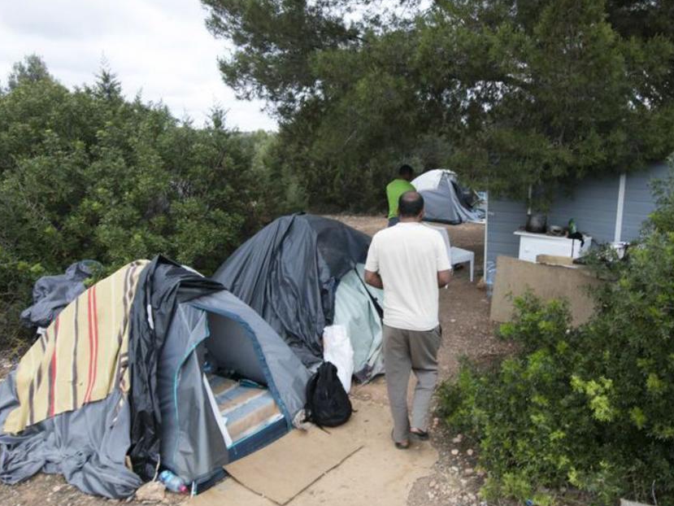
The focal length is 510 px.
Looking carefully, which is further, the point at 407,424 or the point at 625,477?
the point at 407,424

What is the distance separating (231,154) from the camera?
718cm

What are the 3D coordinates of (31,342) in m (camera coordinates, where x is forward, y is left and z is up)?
(5.34, 3.02, -0.88)

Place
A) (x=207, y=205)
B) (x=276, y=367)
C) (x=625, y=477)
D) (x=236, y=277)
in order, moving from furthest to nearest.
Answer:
(x=207, y=205) > (x=236, y=277) > (x=276, y=367) > (x=625, y=477)

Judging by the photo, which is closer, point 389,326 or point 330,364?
point 389,326

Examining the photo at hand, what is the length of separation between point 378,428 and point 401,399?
0.52 meters

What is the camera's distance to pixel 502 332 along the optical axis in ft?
10.6

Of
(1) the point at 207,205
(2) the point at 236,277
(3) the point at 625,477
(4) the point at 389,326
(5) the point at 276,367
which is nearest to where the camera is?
(3) the point at 625,477

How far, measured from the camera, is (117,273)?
379 cm

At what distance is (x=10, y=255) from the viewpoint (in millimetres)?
5790

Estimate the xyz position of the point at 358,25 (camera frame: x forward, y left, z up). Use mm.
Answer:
(6515, -291, 2929)

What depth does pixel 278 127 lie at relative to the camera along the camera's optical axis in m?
8.04

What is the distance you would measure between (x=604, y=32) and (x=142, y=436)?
15.0ft

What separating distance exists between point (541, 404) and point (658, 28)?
4.41 metres

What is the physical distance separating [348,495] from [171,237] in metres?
4.03

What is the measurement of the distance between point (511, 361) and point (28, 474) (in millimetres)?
3004

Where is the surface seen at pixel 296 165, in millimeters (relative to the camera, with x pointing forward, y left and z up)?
(15137, 1172, 2584)

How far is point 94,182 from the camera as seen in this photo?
245 inches

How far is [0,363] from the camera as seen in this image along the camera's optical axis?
16.1 ft

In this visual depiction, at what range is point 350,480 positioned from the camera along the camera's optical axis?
10.2ft

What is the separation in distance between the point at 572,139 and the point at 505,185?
2.78 ft

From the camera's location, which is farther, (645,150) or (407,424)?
(645,150)

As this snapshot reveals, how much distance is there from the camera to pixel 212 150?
22.1 feet
